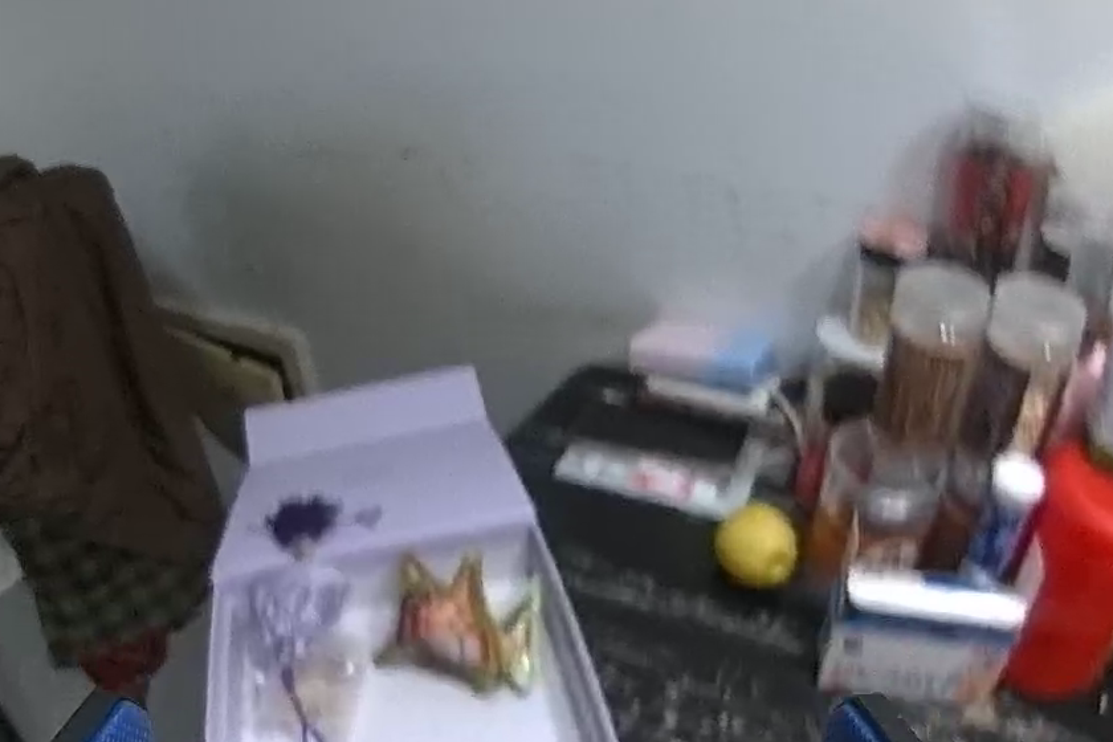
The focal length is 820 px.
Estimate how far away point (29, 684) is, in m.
0.84
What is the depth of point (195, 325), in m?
1.17
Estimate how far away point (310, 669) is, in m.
0.46
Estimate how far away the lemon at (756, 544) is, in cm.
54.0
